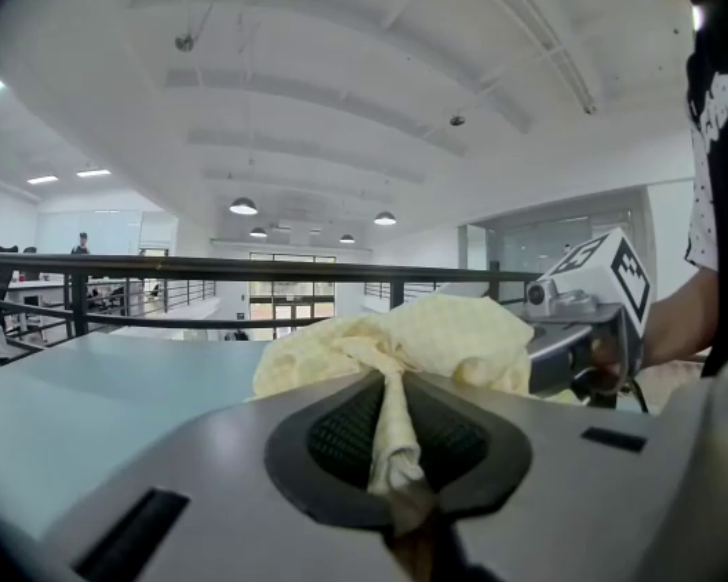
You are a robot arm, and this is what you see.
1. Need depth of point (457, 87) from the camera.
2.1 m
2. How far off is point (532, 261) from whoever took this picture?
4.4 m
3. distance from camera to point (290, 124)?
3.2 m
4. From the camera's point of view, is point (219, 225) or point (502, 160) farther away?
point (219, 225)
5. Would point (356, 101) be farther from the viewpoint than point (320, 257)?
no
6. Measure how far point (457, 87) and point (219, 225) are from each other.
7.3 m
